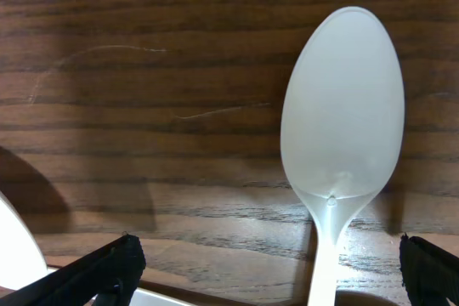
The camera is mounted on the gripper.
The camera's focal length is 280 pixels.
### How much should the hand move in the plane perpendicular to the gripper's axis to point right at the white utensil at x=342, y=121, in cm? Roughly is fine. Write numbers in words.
right: two centimetres / up: four centimetres

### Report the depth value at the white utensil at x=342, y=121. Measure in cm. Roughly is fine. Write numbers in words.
nine centimetres

